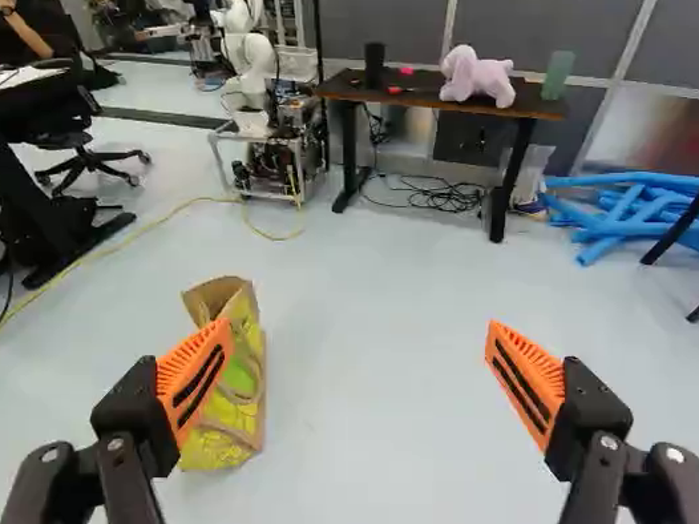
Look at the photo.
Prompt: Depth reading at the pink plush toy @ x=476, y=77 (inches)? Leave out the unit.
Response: 47.7

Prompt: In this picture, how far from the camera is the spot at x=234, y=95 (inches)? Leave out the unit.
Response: 61.2

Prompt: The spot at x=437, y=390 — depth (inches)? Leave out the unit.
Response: 40.9

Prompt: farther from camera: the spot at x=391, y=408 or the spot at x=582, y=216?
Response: spot at x=582, y=216

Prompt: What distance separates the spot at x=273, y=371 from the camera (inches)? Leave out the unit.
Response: 43.2

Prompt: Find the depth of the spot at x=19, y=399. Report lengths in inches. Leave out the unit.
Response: 40.9

